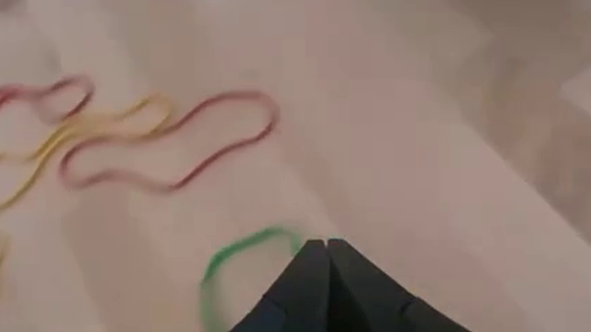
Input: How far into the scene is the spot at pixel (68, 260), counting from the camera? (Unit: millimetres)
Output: 269 millimetres
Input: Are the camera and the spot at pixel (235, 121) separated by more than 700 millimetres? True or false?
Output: false
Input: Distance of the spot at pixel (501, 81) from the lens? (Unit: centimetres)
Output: 25.7 centimetres
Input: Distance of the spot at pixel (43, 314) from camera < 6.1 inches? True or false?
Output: false
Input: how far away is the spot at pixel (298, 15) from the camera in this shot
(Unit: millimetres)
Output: 306 millimetres
